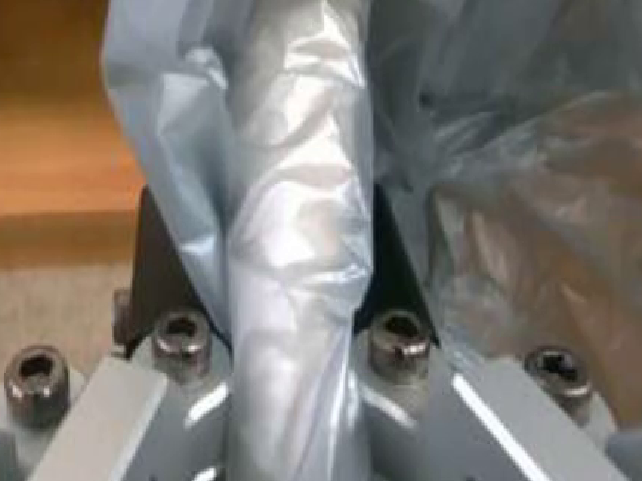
**Question:** What's the front-to-back distance from pixel (194, 163) to pixel (22, 210), relative to the camera (meters)? Leave out the unit.
**Answer:** 0.355

**Question:** Depth estimate for the bag at (301, 209), please. Use meters. Leave out the unit.
**Answer:** 0.108

**Question:** camera to pixel (95, 14) distance pls
Use meters. Leave out the unit.
**Answer:** 0.574

**Question:** is pixel (258, 425) nearer to camera compared to pixel (101, 213)
**Answer:** Yep

**Question:** how far is pixel (22, 210) from pixel (101, 213) in real life
Use meters. Leave out the unit.
**Answer:** 0.054

**Question:** How far from the camera would you say pixel (249, 452) is (meters)? Leave out the unit.
**Answer:** 0.100

**Question:** Tell me if pixel (302, 307) is nearer to the camera than 0.21 m.
**Answer:** Yep

